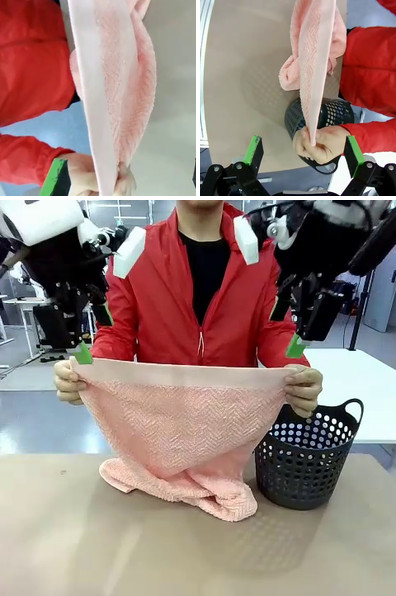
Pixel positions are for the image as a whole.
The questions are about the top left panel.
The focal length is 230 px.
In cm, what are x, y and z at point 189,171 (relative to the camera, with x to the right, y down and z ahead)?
(26.1, 21.4, 59.3)

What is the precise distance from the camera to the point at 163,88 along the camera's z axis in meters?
0.576

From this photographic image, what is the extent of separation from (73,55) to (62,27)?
0.341 ft

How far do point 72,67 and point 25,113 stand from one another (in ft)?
0.666

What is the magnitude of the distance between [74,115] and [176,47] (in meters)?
1.504

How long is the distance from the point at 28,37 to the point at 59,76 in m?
0.158

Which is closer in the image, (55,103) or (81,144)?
(55,103)

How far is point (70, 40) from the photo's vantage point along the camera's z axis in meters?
0.705

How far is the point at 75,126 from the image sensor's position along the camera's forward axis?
78.05 inches

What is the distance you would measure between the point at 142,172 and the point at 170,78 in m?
0.312

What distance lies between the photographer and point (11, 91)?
537 mm

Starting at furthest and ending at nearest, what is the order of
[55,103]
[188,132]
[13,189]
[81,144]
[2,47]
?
[13,189]
[81,144]
[55,103]
[188,132]
[2,47]

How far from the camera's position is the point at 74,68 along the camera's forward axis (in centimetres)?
70.3

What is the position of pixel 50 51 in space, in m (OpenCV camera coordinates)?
(-0.139, -0.134, 0.643)

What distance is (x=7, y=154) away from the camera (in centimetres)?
42.9

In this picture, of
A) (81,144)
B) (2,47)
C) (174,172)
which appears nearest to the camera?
(2,47)

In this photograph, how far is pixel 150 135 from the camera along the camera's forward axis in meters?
0.632

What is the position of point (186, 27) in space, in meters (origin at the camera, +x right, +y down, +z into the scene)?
(0.213, -0.174, 0.505)

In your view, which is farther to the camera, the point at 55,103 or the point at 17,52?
the point at 55,103

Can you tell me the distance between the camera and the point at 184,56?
0.526m

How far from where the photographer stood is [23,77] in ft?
1.852

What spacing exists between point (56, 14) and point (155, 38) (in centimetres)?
34.3

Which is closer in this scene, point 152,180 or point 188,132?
point 188,132
